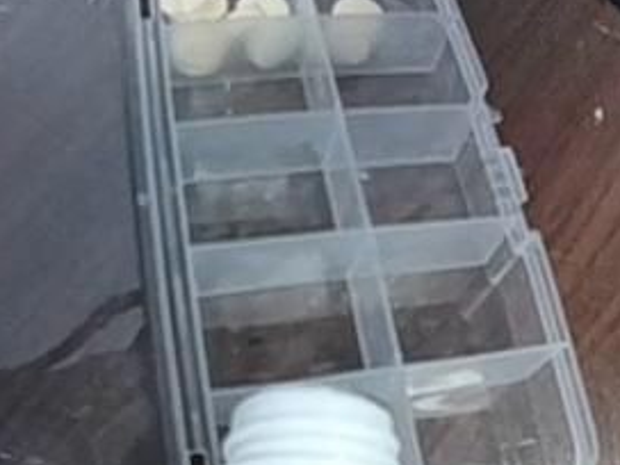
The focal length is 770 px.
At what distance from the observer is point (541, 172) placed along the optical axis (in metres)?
0.167

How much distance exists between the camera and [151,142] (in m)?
0.154

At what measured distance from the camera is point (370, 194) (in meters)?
0.155

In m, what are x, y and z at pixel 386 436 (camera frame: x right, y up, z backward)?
(0.009, -0.025, -0.091)

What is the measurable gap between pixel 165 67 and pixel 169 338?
0.059 meters

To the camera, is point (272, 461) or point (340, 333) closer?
point (272, 461)

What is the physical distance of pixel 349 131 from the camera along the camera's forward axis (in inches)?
6.07

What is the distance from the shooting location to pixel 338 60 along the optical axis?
167 millimetres

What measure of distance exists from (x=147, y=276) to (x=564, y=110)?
10.5 cm

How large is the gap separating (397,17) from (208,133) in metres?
0.054

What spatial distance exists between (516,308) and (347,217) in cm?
3.7

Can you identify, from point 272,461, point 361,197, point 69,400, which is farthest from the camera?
point 361,197

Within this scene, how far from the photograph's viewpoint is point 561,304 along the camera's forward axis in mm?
152

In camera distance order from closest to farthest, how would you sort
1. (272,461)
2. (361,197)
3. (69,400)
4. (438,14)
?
(272,461) < (69,400) < (361,197) < (438,14)

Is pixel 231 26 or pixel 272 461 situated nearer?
pixel 272 461

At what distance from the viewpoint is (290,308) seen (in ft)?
0.467

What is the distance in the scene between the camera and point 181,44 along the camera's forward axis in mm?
161

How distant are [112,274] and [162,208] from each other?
0.054 feet

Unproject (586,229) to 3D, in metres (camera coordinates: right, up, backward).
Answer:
(0.061, 0.002, -0.162)

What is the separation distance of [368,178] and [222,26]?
46 mm

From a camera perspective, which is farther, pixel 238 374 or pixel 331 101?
pixel 331 101

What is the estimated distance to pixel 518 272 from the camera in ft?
0.481

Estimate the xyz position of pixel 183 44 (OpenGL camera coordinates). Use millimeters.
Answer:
(-27, 41, -161)
